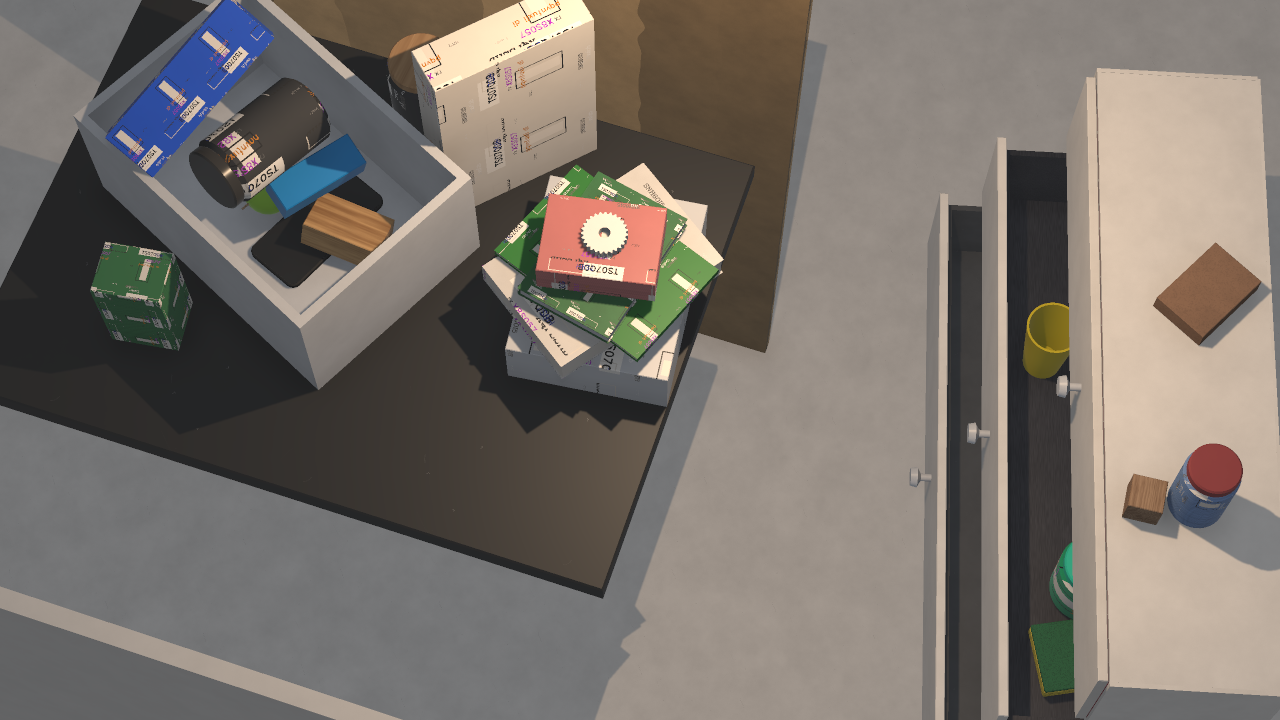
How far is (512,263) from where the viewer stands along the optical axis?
270.4 centimetres

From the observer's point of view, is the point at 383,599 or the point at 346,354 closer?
the point at 346,354

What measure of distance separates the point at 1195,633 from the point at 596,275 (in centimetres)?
79.4

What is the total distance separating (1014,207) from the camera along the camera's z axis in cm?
331.3

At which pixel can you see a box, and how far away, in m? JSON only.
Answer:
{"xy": [592, 270], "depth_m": 2.637}

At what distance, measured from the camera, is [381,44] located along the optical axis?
3.28 m

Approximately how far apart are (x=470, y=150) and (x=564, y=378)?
282 mm

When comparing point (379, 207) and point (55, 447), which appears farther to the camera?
point (55, 447)

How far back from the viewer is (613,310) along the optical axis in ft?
8.74

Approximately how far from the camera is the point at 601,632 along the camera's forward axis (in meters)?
3.59

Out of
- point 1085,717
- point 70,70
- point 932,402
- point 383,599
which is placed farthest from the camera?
point 70,70

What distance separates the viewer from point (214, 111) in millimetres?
2915

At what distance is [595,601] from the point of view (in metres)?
3.61

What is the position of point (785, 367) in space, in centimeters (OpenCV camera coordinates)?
(22.8, 1.2, 376.3)

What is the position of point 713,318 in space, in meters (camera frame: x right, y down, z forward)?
(0.114, -0.064, 3.720)

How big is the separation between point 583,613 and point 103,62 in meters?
1.25

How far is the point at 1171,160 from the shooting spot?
9.755 feet

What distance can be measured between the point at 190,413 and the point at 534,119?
1.706ft
